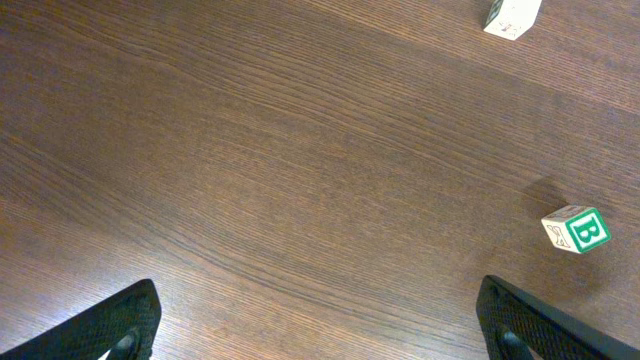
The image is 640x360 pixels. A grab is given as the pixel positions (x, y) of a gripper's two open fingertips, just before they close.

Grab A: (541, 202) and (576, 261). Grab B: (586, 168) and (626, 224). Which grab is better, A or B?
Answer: A

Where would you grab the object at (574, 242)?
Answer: [[546, 195], [590, 257]]

